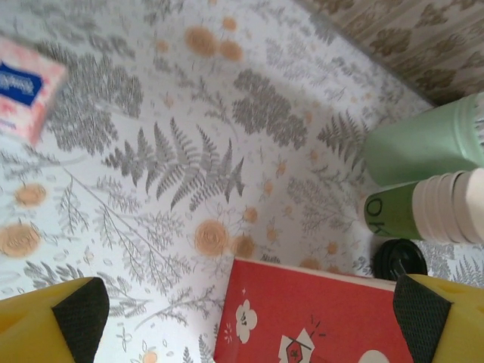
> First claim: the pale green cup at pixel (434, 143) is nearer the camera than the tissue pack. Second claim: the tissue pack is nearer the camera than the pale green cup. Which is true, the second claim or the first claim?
The second claim.
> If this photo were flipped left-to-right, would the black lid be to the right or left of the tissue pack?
Left.
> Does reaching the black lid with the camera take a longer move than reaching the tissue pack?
Yes.
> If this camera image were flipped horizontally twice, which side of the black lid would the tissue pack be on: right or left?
Left.
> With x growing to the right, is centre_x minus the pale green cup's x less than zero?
Yes.
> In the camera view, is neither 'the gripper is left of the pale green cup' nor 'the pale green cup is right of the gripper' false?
Yes.
